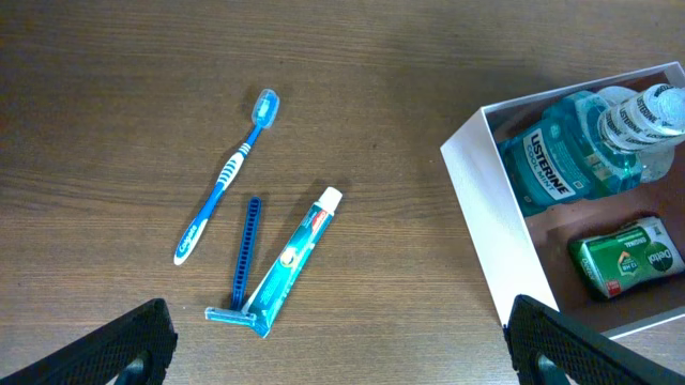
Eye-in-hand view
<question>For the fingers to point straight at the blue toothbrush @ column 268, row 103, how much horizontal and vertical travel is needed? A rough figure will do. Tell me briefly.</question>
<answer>Translate 7 cm to the left and 0 cm up.</answer>
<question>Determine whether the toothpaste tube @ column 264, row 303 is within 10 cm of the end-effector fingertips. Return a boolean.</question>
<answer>false</answer>
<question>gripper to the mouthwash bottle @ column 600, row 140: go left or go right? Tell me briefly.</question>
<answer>Right!</answer>
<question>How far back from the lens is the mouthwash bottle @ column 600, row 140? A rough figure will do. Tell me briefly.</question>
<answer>Looks like 23 cm.</answer>
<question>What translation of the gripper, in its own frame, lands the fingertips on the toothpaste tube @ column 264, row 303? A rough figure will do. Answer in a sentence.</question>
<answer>Move 7 cm to the left, 15 cm down and 16 cm forward.</answer>
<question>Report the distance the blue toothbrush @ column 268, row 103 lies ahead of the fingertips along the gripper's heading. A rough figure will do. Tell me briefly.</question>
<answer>Estimated 27 cm.</answer>
